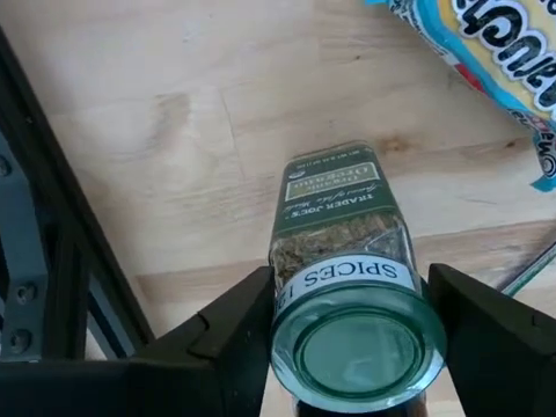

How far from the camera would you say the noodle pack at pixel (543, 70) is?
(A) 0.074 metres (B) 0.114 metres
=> B
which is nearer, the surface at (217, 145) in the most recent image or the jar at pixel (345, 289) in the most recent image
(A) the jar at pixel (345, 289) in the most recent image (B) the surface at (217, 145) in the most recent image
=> A
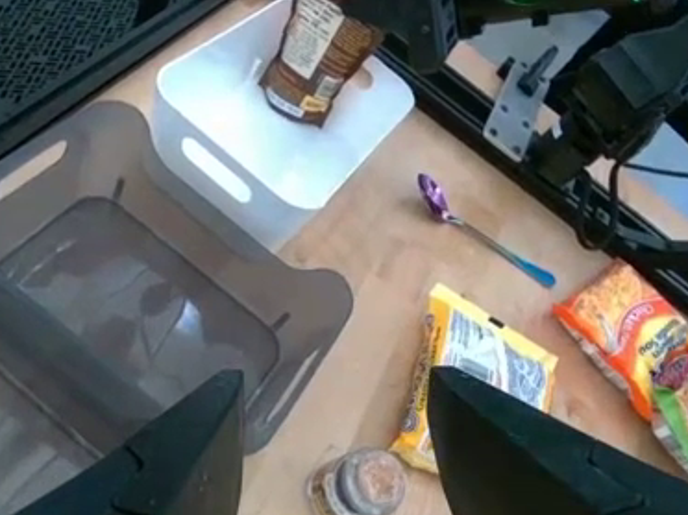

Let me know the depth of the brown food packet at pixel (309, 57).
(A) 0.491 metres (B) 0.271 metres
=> A
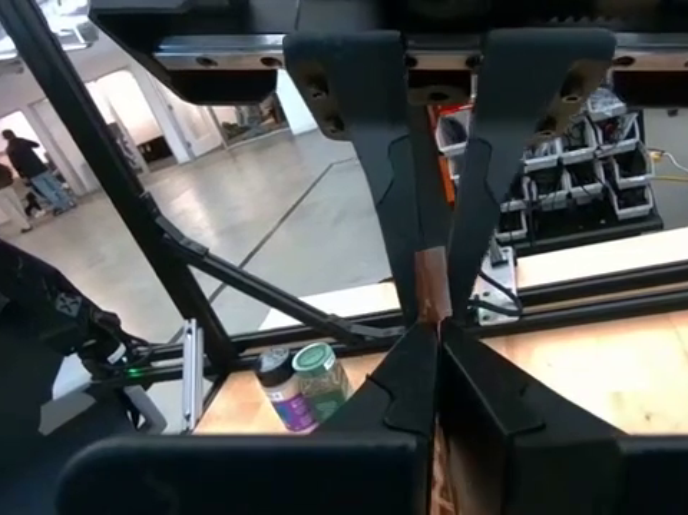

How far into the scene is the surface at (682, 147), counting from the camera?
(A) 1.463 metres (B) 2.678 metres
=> B
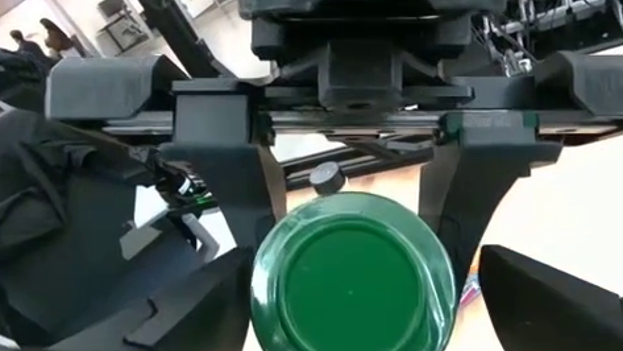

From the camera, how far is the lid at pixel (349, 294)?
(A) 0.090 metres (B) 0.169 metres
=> A
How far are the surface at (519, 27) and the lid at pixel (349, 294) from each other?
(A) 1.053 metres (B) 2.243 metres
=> B
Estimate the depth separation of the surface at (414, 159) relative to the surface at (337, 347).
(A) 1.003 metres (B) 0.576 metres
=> B
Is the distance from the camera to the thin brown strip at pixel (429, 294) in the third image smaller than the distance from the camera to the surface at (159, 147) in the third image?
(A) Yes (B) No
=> A
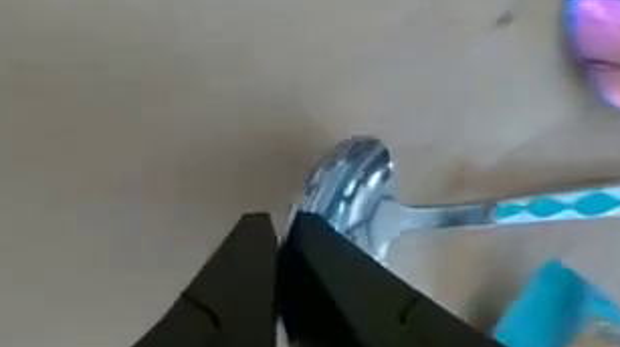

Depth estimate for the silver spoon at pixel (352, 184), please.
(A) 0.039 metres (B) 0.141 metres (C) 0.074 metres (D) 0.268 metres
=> B
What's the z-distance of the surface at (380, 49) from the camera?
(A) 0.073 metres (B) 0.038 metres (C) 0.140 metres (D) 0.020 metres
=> C
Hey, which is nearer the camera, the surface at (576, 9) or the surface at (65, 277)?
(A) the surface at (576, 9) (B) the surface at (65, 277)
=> B
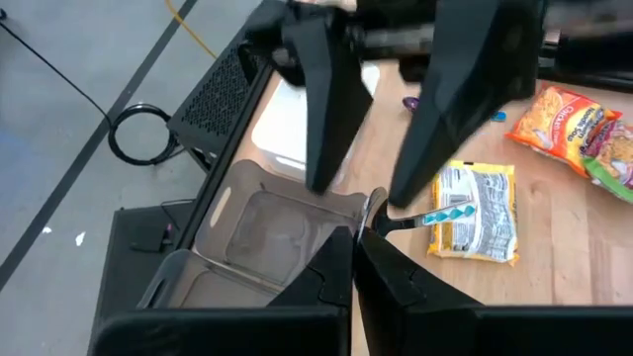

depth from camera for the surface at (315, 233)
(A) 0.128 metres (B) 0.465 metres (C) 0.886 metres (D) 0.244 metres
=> B
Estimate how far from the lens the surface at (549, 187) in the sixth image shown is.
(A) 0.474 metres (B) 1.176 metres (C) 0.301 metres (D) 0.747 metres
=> A
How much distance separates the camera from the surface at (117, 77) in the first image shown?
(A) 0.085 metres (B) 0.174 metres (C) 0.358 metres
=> B
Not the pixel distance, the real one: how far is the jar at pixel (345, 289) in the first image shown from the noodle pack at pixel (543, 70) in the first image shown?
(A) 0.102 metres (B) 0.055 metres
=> A
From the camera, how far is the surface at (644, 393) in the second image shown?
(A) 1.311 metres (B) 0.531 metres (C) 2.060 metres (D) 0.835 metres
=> B
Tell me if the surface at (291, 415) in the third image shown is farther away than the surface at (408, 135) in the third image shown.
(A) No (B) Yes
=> B
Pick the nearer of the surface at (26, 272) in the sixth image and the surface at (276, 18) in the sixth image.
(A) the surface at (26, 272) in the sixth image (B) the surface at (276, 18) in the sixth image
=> B
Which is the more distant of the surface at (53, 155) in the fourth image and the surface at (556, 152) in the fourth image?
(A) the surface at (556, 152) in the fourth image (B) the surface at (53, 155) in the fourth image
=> B
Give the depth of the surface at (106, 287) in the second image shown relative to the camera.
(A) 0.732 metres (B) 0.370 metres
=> B
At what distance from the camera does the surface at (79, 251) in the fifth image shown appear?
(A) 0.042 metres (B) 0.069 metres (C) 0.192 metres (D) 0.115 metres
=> D
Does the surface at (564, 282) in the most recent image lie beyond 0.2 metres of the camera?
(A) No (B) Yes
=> B
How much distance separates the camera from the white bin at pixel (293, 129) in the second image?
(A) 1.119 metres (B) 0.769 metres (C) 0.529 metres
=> C
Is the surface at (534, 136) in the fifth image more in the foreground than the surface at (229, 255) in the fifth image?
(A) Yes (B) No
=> B
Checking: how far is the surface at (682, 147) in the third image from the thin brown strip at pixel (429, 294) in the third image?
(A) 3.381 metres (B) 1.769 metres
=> A
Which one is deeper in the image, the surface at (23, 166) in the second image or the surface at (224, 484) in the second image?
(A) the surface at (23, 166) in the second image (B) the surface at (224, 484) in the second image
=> A
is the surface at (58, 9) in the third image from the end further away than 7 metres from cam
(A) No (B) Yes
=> A
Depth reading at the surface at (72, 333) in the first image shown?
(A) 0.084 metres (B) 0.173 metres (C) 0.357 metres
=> B
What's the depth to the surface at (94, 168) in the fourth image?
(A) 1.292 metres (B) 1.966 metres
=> A
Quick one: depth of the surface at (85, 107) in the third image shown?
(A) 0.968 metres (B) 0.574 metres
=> B
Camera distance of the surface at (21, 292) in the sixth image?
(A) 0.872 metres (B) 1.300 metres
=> B
